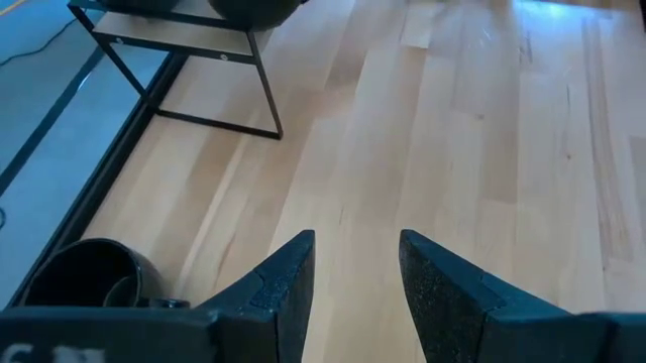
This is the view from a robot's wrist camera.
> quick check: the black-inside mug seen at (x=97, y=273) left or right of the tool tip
left
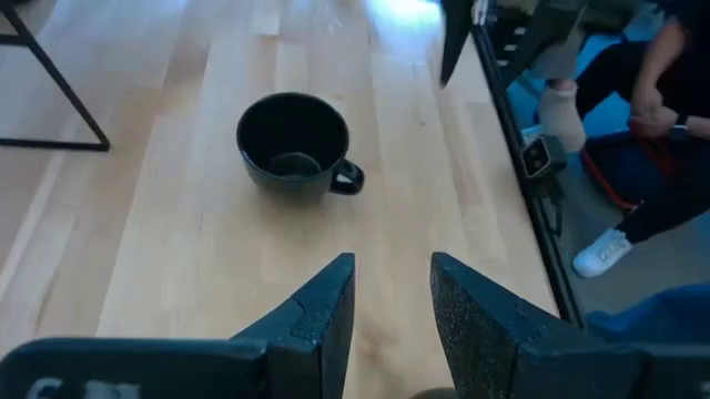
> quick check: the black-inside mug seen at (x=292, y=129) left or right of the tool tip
left
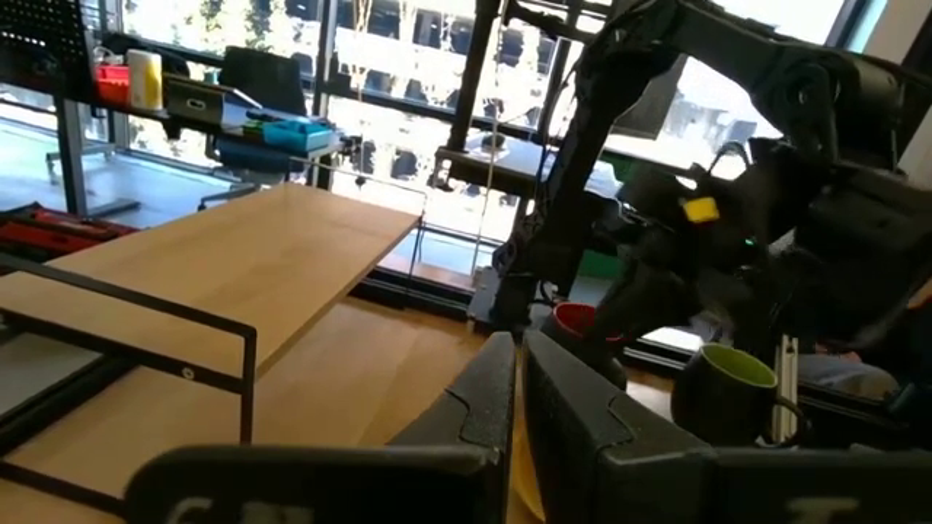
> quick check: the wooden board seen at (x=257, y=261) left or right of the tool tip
left
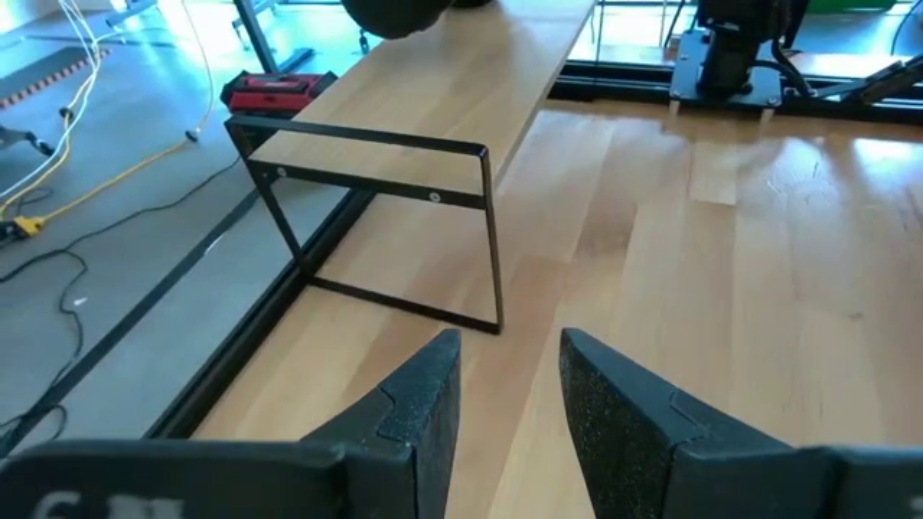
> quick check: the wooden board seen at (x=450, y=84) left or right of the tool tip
left
